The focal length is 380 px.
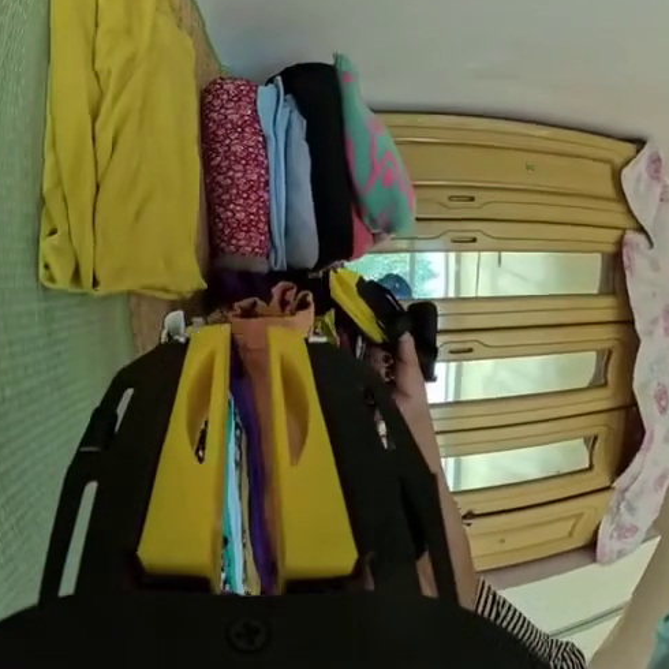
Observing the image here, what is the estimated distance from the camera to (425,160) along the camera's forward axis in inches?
49.43

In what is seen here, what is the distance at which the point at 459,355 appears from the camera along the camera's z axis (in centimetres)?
140.5

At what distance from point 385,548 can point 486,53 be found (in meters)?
1.223

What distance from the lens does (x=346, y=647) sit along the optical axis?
0.149ft

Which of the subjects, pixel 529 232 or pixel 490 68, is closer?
pixel 490 68

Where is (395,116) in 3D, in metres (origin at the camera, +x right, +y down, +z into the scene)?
(0.242, -0.759, 1.243)

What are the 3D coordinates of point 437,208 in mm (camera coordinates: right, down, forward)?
(362, -425, 1272)

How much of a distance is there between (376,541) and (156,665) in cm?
4.4

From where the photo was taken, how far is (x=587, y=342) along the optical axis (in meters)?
1.426

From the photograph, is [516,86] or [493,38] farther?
[516,86]

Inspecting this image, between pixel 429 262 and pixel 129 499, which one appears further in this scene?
pixel 429 262

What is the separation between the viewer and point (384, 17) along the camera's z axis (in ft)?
2.386

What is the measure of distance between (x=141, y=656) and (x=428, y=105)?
1526 millimetres

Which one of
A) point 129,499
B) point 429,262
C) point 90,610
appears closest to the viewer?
point 90,610

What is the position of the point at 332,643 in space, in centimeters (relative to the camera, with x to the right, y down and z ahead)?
(0.2, 4.5, 4.6)

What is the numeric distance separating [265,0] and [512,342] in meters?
1.344

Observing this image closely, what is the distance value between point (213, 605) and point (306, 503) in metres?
0.029

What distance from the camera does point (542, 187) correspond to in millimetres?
1303

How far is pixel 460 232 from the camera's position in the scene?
1289mm

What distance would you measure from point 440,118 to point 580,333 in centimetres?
97.5

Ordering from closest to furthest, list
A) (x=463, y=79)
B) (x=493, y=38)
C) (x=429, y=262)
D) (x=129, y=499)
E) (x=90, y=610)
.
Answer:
(x=90, y=610)
(x=129, y=499)
(x=493, y=38)
(x=463, y=79)
(x=429, y=262)

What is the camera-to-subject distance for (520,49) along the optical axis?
2.720ft

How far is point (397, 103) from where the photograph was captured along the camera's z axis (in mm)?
1222
